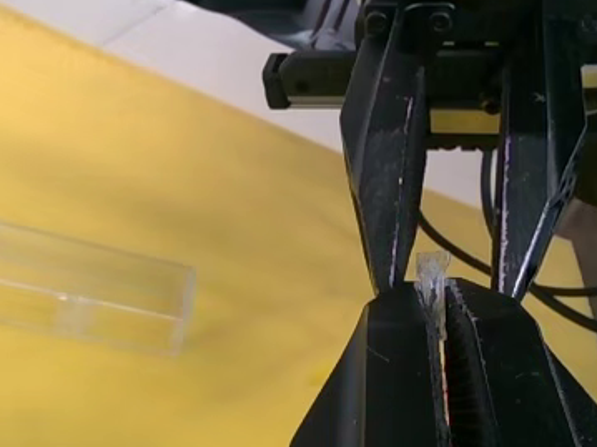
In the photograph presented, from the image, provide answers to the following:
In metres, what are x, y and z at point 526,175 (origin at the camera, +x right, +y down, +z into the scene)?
(0.039, -0.008, 0.111)

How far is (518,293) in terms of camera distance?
10.9cm

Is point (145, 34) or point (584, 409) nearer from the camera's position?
point (584, 409)

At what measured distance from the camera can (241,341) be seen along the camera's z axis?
303mm

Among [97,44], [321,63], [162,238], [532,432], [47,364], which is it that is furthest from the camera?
[97,44]

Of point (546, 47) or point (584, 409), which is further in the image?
point (546, 47)

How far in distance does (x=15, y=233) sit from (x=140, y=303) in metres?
0.066

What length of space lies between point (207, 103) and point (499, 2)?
0.382m

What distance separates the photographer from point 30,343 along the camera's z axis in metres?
0.268

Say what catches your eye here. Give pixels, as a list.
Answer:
- clear cover (72, 286)

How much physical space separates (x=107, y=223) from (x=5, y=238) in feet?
0.158

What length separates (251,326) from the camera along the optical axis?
31.4 centimetres

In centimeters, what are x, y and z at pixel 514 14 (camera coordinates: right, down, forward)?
(4.6, -4.5, 13.9)

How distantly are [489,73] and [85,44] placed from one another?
43.6cm

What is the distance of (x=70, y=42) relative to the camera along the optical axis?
512mm

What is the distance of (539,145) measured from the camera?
0.115 meters

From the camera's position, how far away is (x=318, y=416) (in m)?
0.070

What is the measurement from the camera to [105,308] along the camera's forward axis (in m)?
0.293
